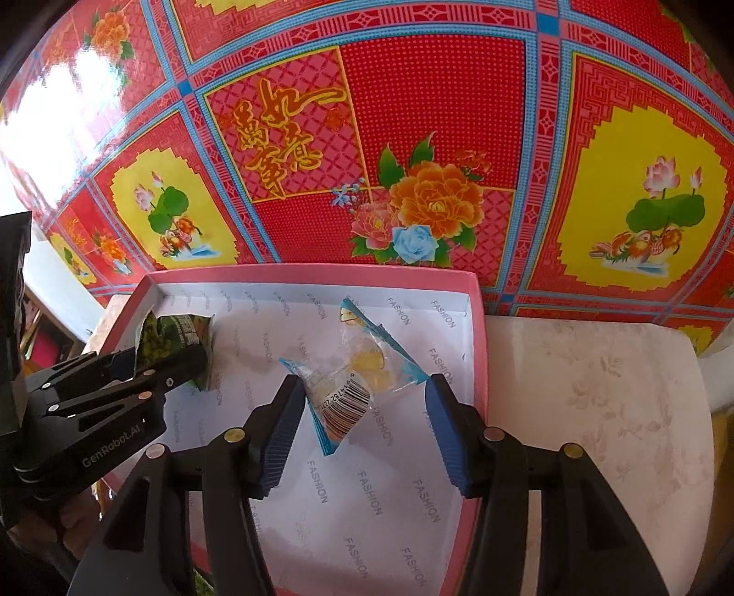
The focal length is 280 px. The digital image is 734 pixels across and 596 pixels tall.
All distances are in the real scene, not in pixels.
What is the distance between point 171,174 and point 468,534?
22.1 centimetres

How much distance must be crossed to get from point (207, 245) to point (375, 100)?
14.5 centimetres

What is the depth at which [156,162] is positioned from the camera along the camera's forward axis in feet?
0.371

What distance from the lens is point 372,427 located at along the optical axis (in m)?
0.131

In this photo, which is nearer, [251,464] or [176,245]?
[251,464]

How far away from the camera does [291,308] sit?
7.26 inches

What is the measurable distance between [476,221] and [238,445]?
0.419 ft

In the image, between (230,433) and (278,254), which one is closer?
(230,433)

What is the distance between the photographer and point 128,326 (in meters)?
0.188

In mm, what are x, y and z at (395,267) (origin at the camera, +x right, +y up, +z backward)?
(15, 21, -149)

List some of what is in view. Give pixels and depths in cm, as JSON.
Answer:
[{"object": "box", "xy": [312, 275], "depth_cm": 16.7}]

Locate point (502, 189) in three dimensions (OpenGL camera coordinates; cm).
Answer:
(5.7, 5.0, -10.2)

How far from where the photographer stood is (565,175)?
8.5cm

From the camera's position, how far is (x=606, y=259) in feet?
0.357

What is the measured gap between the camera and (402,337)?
0.516 ft

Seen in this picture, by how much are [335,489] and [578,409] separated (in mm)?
131

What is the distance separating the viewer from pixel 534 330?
0.147 m

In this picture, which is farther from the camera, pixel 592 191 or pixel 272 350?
pixel 272 350
